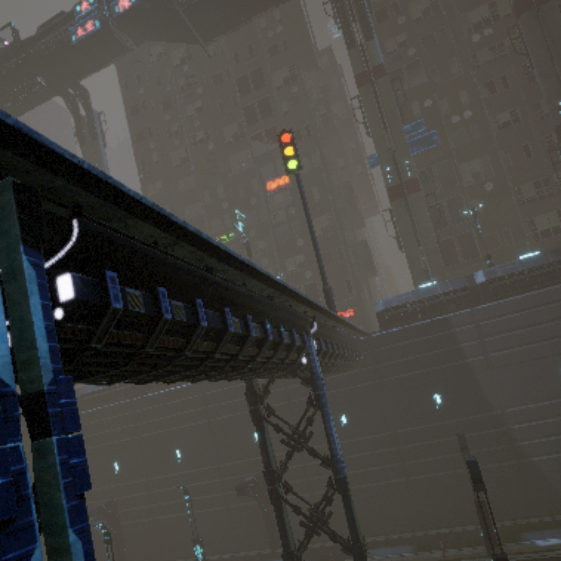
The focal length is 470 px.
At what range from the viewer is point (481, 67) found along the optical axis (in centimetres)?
4232

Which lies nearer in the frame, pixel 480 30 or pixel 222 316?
pixel 222 316

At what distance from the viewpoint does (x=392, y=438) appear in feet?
92.0

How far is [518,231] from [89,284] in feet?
128

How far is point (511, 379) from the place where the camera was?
27.1m

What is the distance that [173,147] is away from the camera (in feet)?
165

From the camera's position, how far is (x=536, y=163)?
130 ft

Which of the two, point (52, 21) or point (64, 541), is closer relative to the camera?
point (64, 541)

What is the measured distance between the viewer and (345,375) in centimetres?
2961

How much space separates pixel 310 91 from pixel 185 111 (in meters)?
12.1

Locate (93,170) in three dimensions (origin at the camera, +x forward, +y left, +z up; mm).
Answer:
(5756, 2247, 1276)

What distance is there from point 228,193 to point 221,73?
13.1 metres

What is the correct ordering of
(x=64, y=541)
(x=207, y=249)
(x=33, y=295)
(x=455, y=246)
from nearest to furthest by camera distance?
(x=64, y=541)
(x=33, y=295)
(x=207, y=249)
(x=455, y=246)

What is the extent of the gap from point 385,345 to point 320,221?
58.1 feet

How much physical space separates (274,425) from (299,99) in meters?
36.5

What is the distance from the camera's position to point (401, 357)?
28.9m

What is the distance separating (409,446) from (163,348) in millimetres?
23313

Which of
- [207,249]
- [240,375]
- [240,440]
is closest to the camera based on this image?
[207,249]

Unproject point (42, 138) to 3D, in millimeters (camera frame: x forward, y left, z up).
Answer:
(5009, 2490, 1446)

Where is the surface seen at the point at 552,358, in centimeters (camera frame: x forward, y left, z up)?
(2675, -1478, -447)

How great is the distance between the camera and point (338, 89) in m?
55.9

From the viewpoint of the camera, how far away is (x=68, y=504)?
450 centimetres
